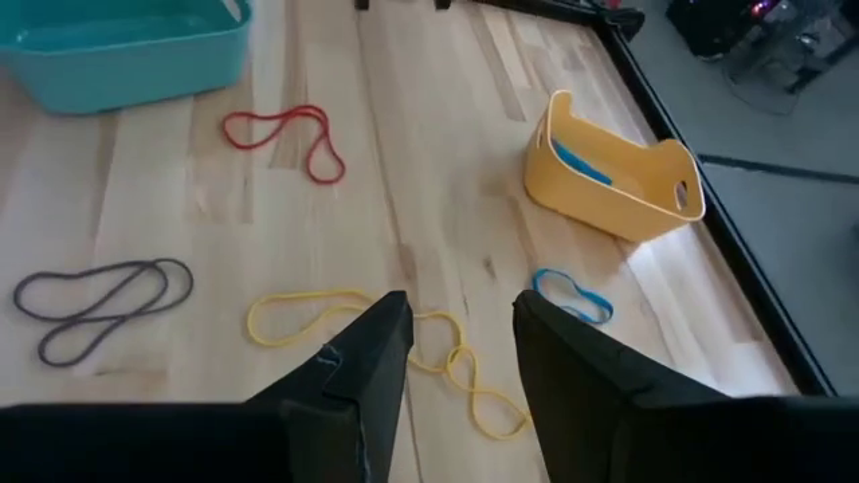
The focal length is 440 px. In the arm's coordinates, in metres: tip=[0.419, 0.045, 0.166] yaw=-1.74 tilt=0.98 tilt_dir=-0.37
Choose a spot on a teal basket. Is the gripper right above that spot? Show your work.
Teal basket: pixel (99, 54)
Where the gripper would land: (357, 432)
Offset right in the image ≈ -0.182 m
Offset up in the image ≈ 0.189 m
Image right, in the arm's axes = (cos(yaw), sin(yaw)) = (cos(-1.74), sin(-1.74)) = (-0.168, -0.986)
Image up, in the arm's axes = (-sin(yaw), cos(yaw)) = (0.986, -0.168)
Move = offset right · image right + offset up · image up = -0.182 · (-0.168, -0.986) + 0.189 · (0.986, -0.168) = (0.217, 0.148) m
New position = tip + move = (0.419, 0.045) + (0.217, 0.148) = (0.636, 0.193) m
Length of the move = √(0.217² + 0.148²) = 0.263 m
Lined up (within 0.02 m)? 0.263 ≥ 0.02, so no
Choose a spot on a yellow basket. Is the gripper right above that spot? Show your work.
Yellow basket: pixel (651, 172)
Where the gripper would land: (357, 432)
Offset right in the image ≈ 0.268 m
Offset up in the image ≈ 0.249 m
Image right, in the arm's axes = (cos(yaw), sin(yaw)) = (cos(-1.74), sin(-1.74)) = (-0.168, -0.986)
Image up, in the arm's axes = (-sin(yaw), cos(yaw)) = (0.986, -0.168)
Move = offset right · image right + offset up · image up = 0.268 · (-0.168, -0.986) + 0.249 · (0.986, -0.168) = (0.200, -0.306) m
New position = tip + move = (0.419, 0.045) + (0.200, -0.306) = (0.619, -0.261) m
Length of the move = √(0.200² + (-0.306)²) = 0.366 m
Lined up (within 0.02 m)? 0.366 ≥ 0.02, so no
